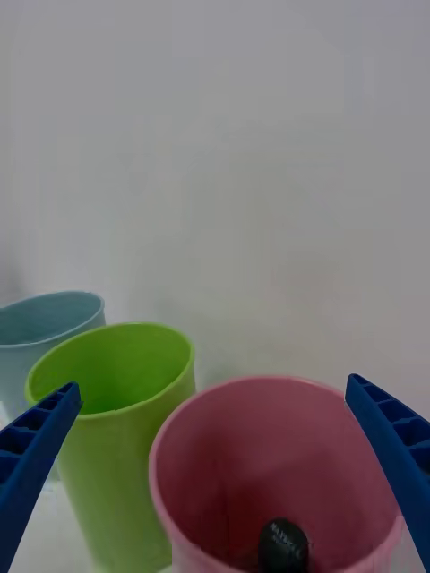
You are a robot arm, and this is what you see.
[INFO] pixel of the pink bin: (268,421)
